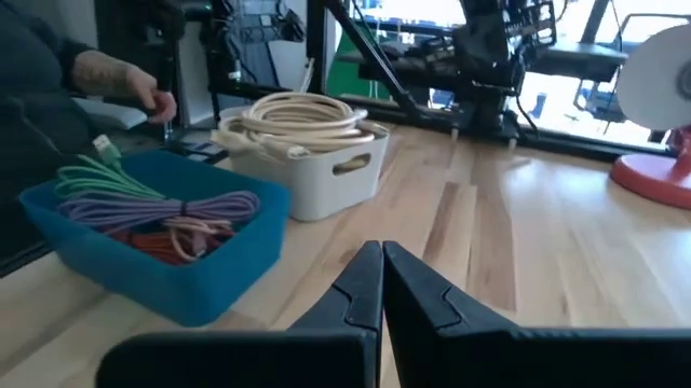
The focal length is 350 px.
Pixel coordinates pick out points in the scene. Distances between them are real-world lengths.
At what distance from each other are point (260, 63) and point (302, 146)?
0.603 meters

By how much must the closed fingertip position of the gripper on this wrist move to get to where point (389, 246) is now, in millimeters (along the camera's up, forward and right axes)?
(4, -8, 0)

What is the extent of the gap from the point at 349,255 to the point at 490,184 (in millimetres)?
270

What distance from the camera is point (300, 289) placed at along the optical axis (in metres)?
0.298

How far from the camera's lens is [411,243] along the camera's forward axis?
1.205 feet

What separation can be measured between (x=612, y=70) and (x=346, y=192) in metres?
0.871

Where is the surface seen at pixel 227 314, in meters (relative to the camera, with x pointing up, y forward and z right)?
(-0.093, 0.270, -0.097)

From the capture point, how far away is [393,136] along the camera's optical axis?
65.9 centimetres

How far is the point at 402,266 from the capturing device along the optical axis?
0.085 m

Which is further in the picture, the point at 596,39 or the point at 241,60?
the point at 596,39

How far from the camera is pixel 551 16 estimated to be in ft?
1.463

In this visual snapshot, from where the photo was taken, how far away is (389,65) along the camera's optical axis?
740 millimetres

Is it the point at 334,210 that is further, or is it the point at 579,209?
the point at 579,209

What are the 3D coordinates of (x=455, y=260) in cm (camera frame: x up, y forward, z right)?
(-6.5, 34.7, 10.2)

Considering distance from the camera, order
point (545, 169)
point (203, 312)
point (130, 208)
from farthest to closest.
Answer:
1. point (545, 169)
2. point (130, 208)
3. point (203, 312)

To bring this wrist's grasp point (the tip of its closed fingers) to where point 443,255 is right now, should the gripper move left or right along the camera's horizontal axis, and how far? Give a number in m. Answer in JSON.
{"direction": "right", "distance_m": 0.081}

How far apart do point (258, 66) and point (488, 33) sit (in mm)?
573

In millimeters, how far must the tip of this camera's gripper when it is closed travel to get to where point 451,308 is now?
46

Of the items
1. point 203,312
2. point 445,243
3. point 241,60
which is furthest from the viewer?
point 241,60

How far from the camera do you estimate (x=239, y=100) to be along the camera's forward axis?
0.869 m

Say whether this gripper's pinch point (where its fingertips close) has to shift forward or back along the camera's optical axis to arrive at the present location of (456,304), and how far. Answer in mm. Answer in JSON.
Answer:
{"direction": "back", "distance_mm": 43}

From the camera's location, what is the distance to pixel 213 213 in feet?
0.946

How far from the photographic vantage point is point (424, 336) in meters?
0.063

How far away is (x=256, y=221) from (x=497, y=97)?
21.68 inches

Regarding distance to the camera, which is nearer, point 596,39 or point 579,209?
point 579,209

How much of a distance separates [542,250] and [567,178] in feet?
0.760

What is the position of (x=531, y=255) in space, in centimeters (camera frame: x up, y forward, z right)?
(-6.3, 36.0, 18.6)
